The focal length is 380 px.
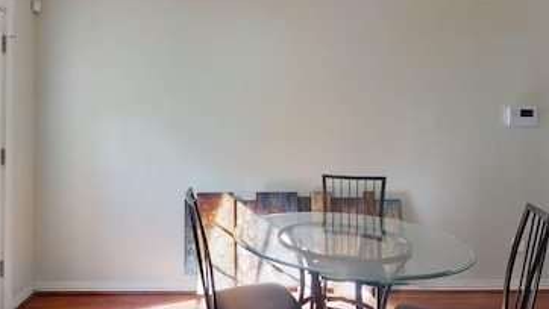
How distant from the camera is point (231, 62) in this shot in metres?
2.88

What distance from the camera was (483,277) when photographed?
10.8 ft

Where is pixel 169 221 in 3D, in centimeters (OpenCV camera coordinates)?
(-84, 52, 293)

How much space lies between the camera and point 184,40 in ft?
9.25

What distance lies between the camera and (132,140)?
284cm

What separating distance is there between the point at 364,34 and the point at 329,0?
38cm

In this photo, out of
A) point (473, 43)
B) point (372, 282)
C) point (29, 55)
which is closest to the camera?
point (372, 282)

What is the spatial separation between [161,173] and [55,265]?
1089 millimetres

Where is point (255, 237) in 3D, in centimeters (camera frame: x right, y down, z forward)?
(-11, 43, 203)

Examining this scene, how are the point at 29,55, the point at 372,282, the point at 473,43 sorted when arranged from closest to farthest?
the point at 372,282 < the point at 29,55 < the point at 473,43

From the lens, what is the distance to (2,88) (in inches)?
89.6

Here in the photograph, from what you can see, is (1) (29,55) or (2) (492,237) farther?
(2) (492,237)

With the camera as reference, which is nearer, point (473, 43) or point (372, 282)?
point (372, 282)

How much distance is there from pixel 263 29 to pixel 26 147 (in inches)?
79.0

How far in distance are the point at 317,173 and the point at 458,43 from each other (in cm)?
153

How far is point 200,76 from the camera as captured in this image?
2861mm

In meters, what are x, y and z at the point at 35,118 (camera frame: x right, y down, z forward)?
(-1.86, -0.28, 2.71)

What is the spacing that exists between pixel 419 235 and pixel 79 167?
240 cm

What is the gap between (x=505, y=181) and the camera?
10.6ft

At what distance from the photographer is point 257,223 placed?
2277 mm

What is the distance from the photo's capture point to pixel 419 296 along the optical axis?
314 cm

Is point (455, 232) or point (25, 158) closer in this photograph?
point (25, 158)

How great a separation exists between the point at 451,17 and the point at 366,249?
215cm
